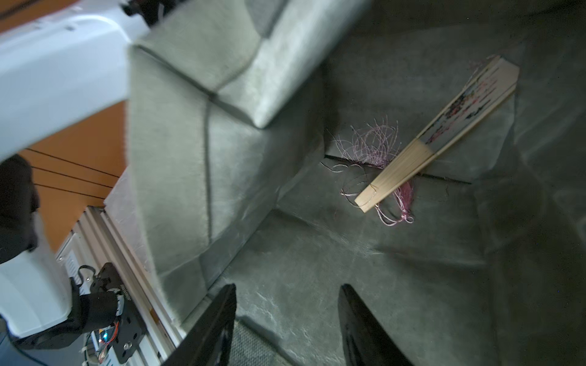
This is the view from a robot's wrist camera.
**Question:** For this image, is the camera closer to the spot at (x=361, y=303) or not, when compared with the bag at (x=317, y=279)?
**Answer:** yes

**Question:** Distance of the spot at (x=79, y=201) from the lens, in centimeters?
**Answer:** 57

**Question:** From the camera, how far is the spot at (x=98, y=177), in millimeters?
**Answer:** 574

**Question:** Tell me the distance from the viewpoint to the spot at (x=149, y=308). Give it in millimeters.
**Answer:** 419

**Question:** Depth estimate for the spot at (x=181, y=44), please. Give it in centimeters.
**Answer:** 8

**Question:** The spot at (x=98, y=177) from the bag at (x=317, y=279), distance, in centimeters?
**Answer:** 68

